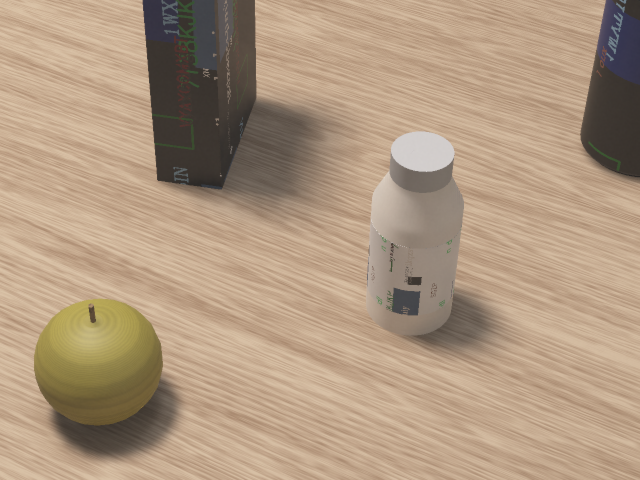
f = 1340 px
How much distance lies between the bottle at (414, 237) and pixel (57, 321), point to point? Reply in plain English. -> Somewhere around 17.2 cm.
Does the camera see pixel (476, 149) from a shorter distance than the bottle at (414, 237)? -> nope
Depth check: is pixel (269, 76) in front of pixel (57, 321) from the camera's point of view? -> nope
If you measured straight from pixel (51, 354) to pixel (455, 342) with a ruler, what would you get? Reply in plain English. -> My estimate is 20.5 cm.
